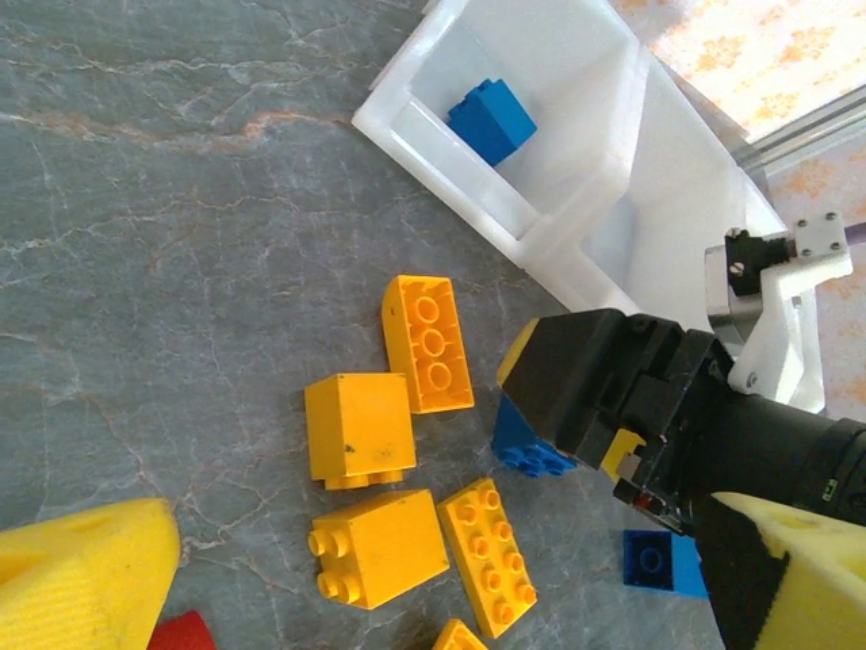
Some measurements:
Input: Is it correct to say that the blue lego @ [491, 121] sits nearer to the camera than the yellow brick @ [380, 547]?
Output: no
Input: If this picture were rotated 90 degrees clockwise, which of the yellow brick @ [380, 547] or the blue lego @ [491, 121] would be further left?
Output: the yellow brick
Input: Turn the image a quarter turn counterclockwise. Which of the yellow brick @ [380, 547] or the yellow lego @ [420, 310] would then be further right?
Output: the yellow brick
